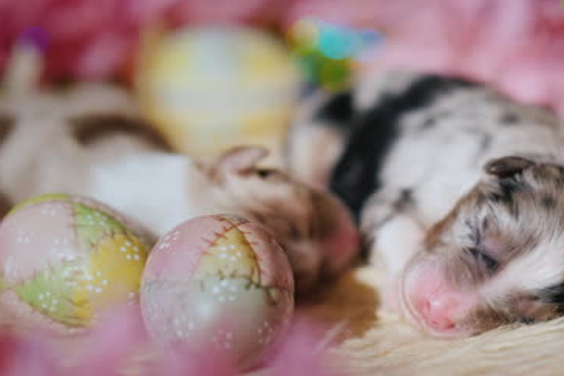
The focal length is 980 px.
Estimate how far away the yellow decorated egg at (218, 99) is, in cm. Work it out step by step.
Edge pixels: (134, 87), (300, 87)
Actual size: about 8.1 cm
Size in pixels = 300 - 134 = 166 px
Depth = focal length * actual size / size in pixels = 980 * 8.1 / 166 = 47.8 cm
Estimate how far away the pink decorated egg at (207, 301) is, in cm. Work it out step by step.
Edge pixels: (139, 291), (294, 291)
Actual size: about 4.0 cm
Size in pixels = 294 - 139 = 155 px
Depth = focal length * actual size / size in pixels = 980 * 4.0 / 155 = 25.3 cm
